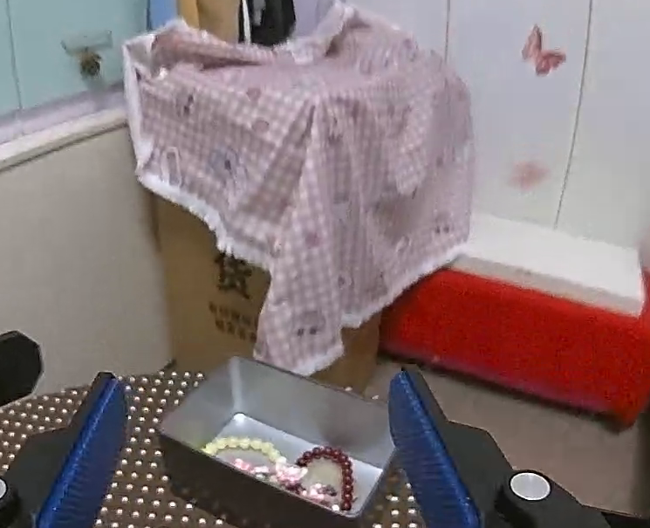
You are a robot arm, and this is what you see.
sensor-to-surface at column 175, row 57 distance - 1.092 meters
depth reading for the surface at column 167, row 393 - 0.451 meters
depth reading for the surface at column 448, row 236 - 1.385 meters
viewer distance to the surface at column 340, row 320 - 1.041 meters
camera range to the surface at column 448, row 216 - 1.387 meters
